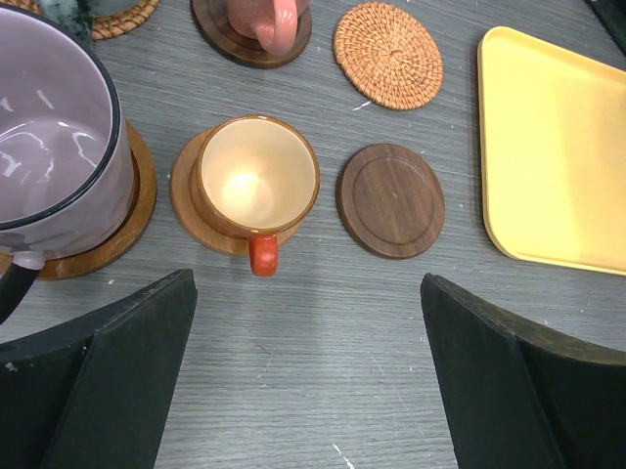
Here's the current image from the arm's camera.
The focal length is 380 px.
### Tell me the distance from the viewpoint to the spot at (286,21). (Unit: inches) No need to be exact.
8 inches

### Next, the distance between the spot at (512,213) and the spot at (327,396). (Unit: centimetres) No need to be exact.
22 centimetres

